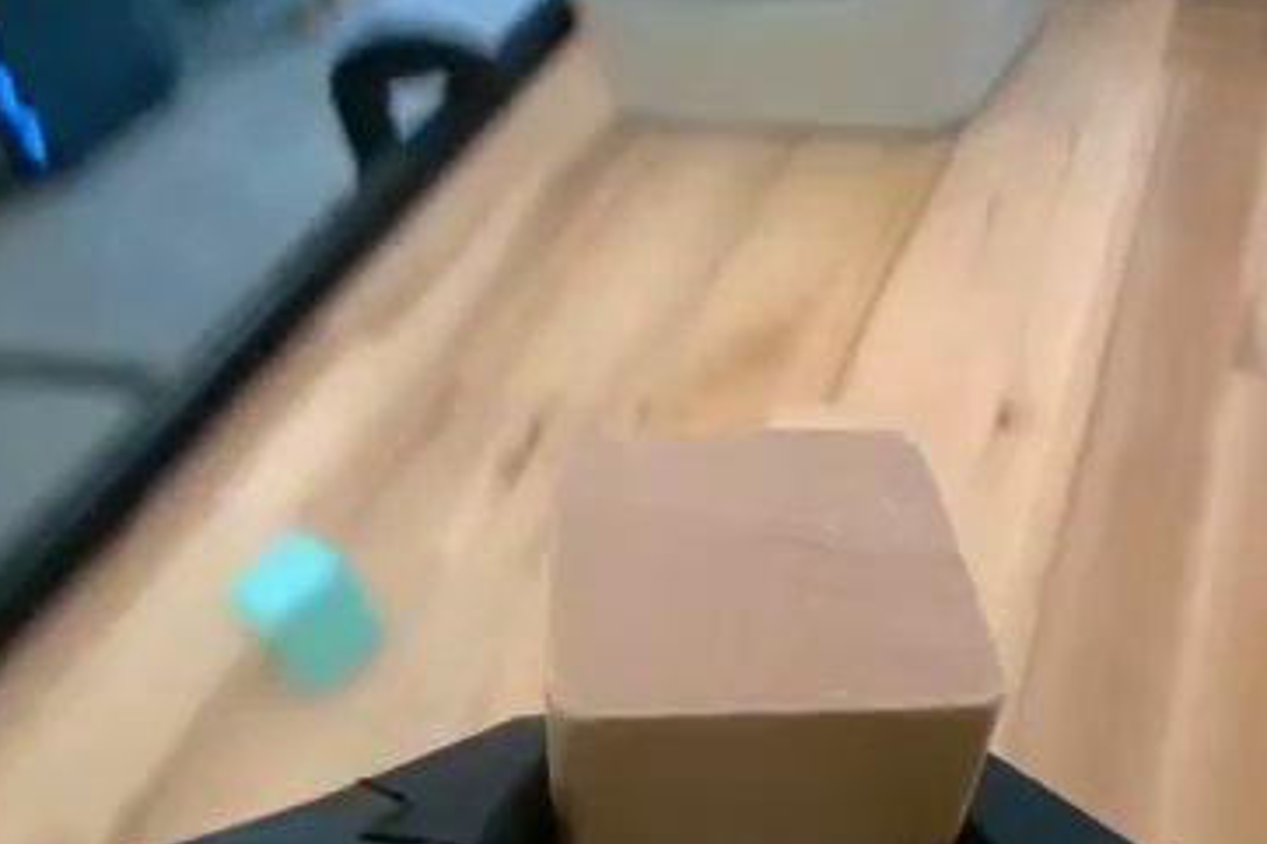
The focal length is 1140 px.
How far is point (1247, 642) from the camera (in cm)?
27.0
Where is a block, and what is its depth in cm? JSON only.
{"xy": [771, 639], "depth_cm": 7.7}
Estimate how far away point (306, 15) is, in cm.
330.6
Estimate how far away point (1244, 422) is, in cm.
31.7
